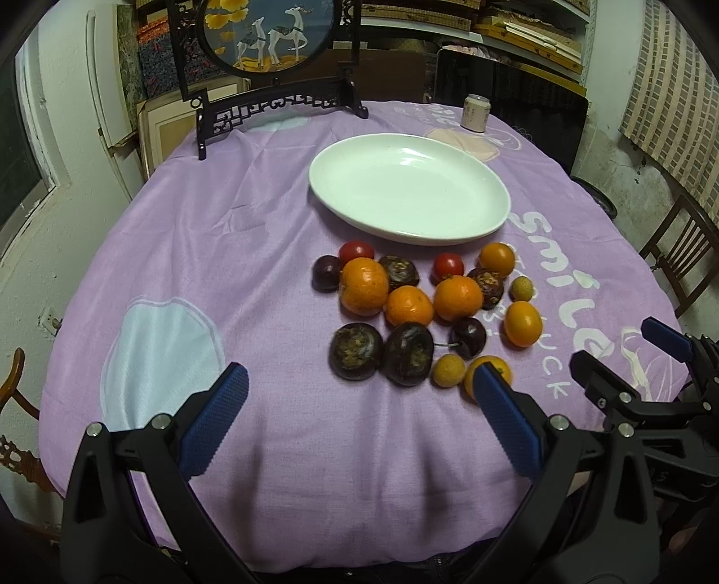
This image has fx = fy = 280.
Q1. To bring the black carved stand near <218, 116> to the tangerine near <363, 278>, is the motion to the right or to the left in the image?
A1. right

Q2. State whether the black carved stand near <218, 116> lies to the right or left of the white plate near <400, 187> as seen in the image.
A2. left

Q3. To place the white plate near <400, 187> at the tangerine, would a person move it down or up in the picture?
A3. down

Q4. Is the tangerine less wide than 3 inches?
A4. yes

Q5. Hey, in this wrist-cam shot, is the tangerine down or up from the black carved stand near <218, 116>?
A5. down

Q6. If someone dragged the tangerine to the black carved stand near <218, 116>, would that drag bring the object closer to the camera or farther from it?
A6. farther

